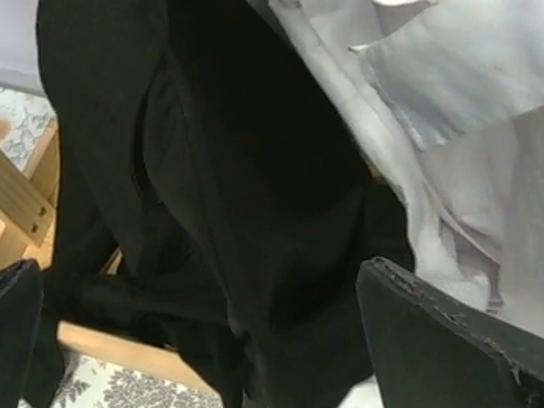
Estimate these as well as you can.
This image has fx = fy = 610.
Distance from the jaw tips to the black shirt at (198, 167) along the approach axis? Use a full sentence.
The forward offset of the black shirt at (198, 167) from the gripper's fingertips along the gripper's pointing direction is 44 mm.
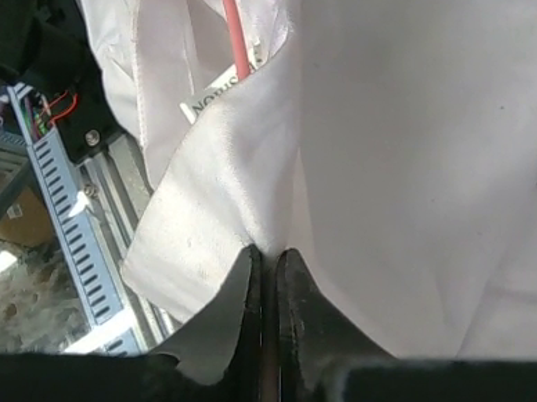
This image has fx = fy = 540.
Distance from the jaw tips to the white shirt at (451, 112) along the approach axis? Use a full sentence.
The forward offset of the white shirt at (451, 112) from the gripper's fingertips along the gripper's pointing direction is 193 mm.
